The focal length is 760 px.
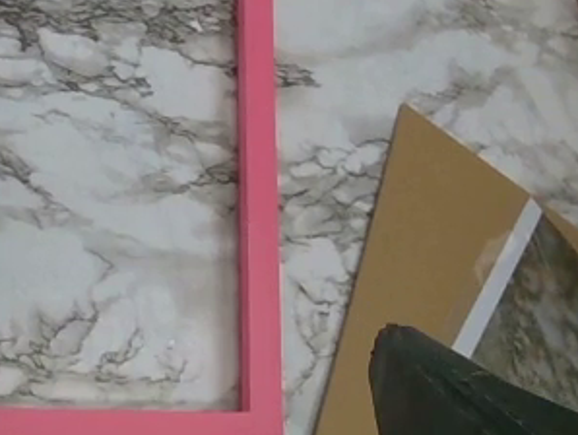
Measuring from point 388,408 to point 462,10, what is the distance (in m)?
0.517

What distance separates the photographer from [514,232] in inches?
22.55

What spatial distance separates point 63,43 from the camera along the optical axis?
399 millimetres

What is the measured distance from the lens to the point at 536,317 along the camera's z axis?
562 mm

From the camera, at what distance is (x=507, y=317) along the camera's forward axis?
544 mm

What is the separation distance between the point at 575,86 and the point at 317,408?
384mm

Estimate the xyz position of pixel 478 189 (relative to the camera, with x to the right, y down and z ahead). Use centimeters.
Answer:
(13.2, -1.9, 56.1)

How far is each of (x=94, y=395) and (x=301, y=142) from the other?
20.5cm

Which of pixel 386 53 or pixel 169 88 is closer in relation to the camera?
pixel 169 88

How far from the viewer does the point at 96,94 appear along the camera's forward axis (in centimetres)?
40.4

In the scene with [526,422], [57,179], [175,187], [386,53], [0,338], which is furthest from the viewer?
[386,53]

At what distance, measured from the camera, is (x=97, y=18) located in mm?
416

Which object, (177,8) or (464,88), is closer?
(177,8)

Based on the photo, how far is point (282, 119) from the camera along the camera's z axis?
475mm

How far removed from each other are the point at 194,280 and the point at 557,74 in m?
0.393

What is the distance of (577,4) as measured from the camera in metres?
0.700

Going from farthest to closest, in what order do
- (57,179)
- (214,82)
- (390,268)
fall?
(390,268)
(214,82)
(57,179)

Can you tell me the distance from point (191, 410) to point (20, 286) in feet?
0.364

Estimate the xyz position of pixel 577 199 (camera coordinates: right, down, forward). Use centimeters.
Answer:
(22.4, -1.4, 63.3)

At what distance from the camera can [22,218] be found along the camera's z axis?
14.31 inches

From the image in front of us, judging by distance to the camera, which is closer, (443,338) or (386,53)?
(443,338)

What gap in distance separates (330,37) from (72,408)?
29.6 cm

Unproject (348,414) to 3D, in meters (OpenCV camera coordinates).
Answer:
(0.033, 0.115, 0.446)
